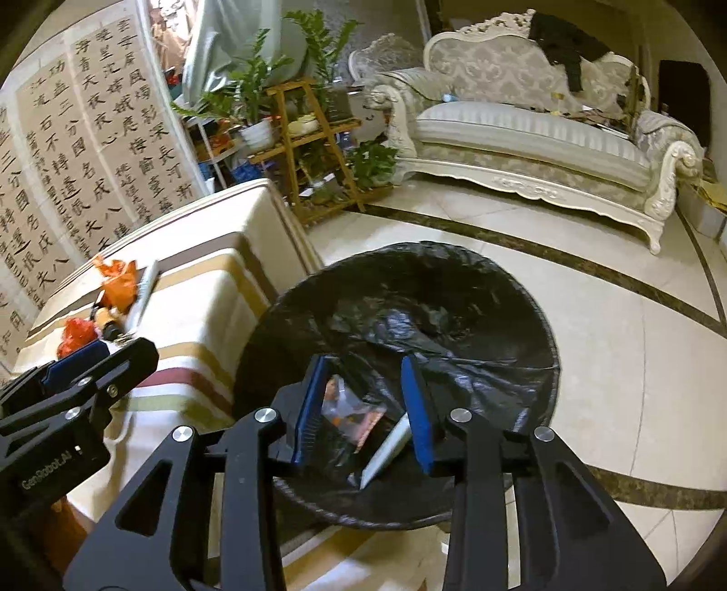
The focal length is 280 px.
<question>Need to know if the black bag at 455,282 is further from the camera than the white flat packet at 386,450. Write 1 for yes and 0 for no.</question>
<answer>1</answer>
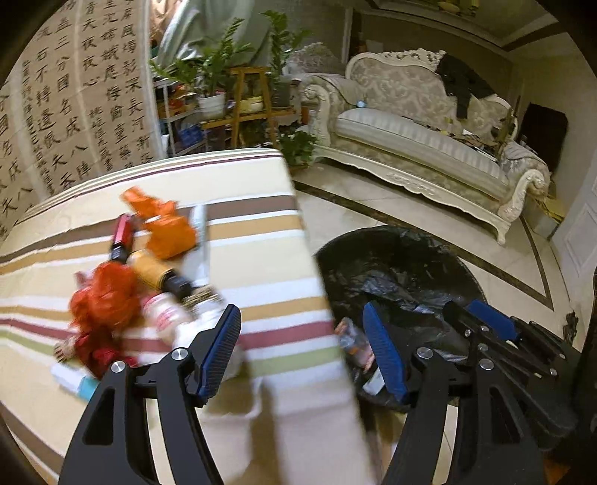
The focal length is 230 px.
<question>Need to know if the point at 210,124 is further from the camera than the white bottle at 168,313. Write 1 for yes and 0 for no.</question>
<answer>1</answer>
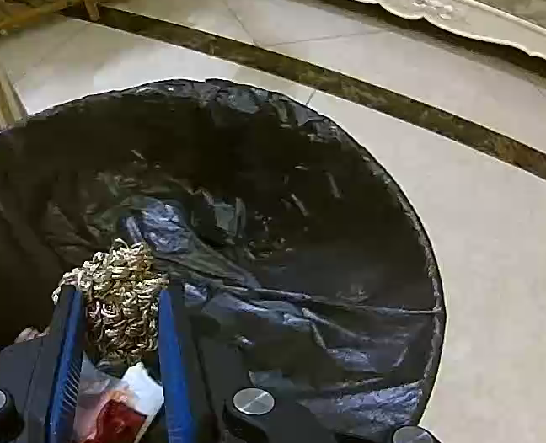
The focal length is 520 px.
<question>Need to know if the point at 324,212 is further from the camera than the point at 528,281. Write 1 for yes and 0 for no.</question>
<answer>0</answer>
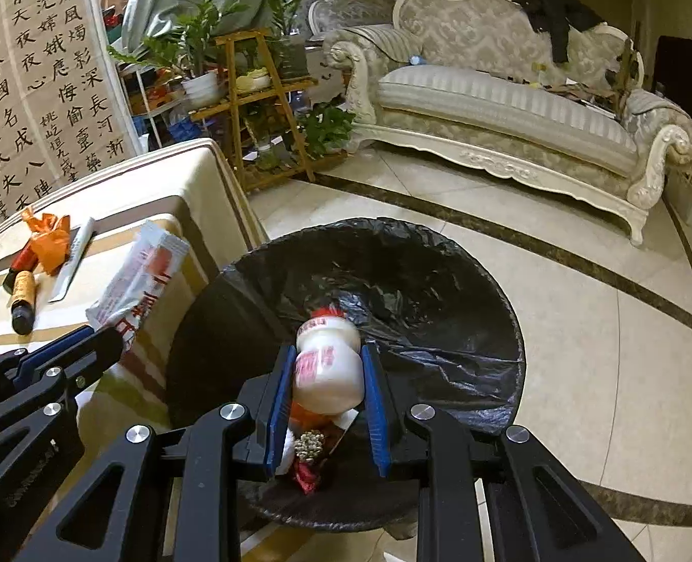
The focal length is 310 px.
<question>Need to know if the point at 534,76 is further from the camera than the point at 103,324. Write 1 for yes and 0 for no.</question>
<answer>1</answer>
